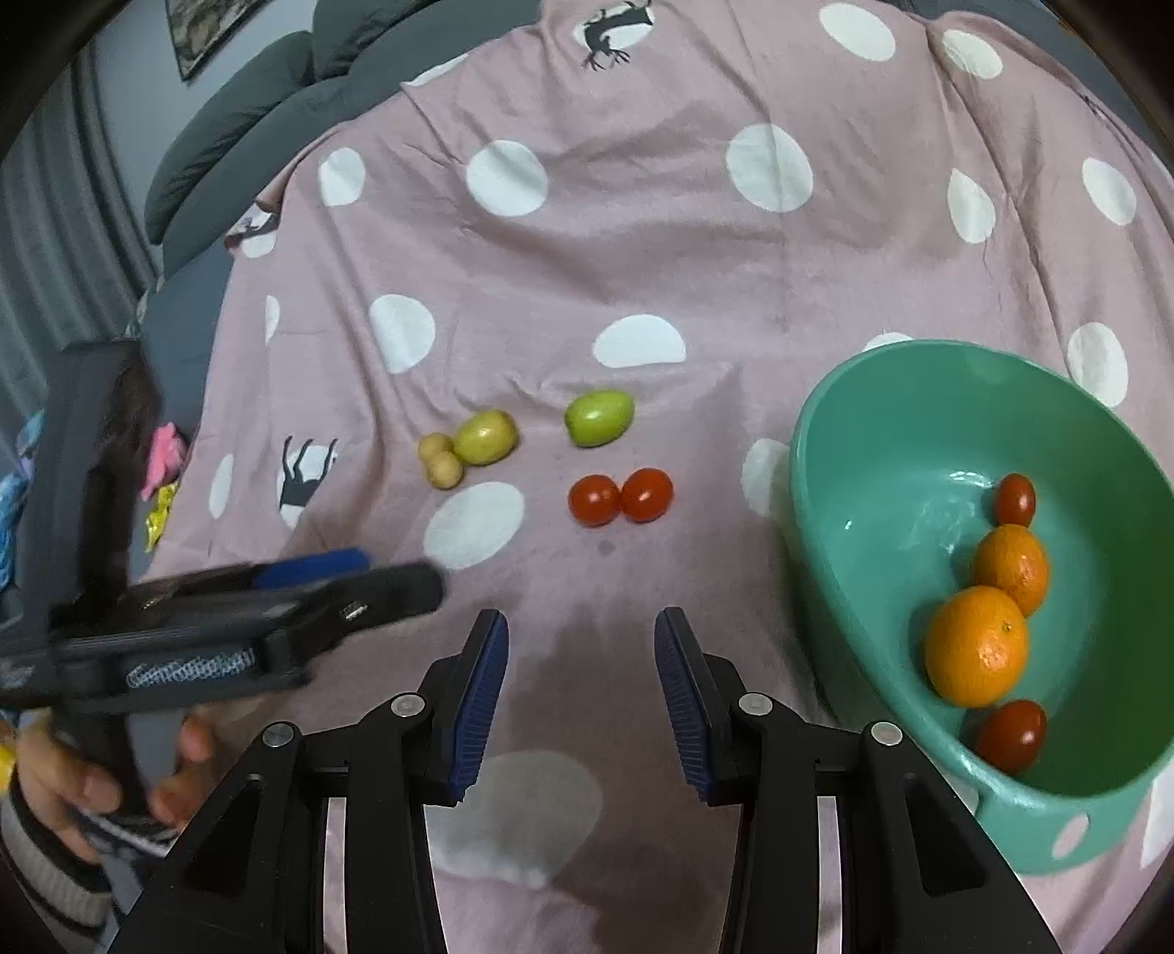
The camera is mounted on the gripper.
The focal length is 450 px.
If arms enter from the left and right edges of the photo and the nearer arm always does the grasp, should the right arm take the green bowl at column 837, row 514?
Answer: yes
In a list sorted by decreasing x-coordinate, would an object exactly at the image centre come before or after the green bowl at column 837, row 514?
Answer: after
